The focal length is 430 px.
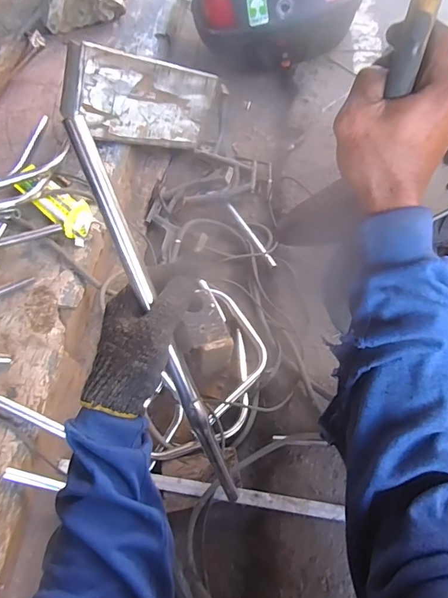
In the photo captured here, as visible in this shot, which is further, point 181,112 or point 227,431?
point 181,112

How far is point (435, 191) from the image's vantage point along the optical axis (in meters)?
0.399

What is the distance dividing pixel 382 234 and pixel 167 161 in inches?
43.79

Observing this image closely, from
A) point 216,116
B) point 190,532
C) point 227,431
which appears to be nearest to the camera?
point 190,532

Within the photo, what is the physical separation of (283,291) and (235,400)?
0.298 metres

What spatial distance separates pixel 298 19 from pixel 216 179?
570mm

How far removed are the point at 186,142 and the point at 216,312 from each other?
0.628m

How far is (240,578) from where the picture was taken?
2.451 feet

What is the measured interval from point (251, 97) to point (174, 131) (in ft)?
1.219

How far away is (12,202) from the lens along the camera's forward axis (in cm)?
97.7

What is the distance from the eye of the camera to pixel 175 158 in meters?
1.314

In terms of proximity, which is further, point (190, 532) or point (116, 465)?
point (190, 532)

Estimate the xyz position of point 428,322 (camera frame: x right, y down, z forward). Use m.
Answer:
(0.135, 0.016, 0.285)

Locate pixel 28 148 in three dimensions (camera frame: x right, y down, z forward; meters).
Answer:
(-0.520, -0.401, 1.138)

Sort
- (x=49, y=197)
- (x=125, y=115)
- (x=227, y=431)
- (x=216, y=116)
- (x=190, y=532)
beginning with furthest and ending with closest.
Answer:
(x=216, y=116), (x=125, y=115), (x=49, y=197), (x=227, y=431), (x=190, y=532)

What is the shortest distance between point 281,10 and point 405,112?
126.8 cm

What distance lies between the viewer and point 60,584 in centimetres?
32.4

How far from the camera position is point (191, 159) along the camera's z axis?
1.286 m

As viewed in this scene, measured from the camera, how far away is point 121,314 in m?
0.382

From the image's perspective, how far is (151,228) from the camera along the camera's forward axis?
1.186 meters

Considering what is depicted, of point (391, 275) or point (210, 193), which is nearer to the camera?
point (391, 275)

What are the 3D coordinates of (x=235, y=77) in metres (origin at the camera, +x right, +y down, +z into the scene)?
(0.039, -0.735, 1.435)

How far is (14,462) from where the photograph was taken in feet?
2.472
